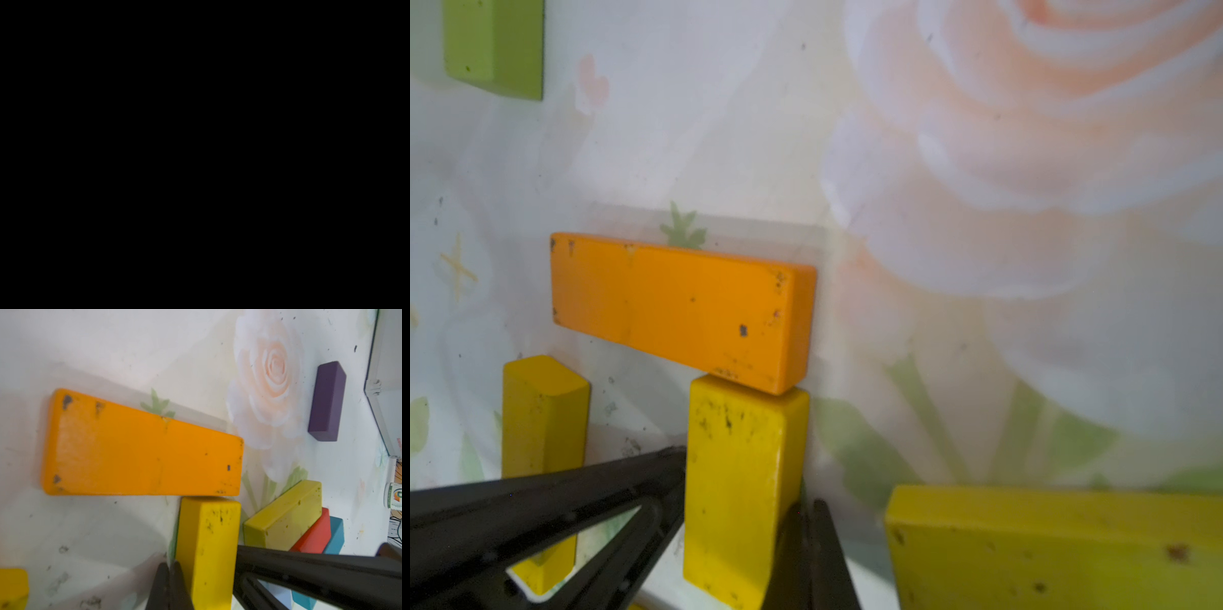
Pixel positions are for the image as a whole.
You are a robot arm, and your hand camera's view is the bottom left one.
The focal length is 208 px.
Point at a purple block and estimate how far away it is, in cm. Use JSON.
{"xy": [327, 401], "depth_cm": 17.8}
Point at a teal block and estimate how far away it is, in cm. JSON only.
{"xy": [334, 535], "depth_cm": 20.0}
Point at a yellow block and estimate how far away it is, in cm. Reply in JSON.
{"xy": [205, 560], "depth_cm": 9.2}
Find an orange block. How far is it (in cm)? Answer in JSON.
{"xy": [138, 445], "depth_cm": 7.0}
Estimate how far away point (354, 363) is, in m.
0.253
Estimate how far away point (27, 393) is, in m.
0.063
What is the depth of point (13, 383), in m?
0.060
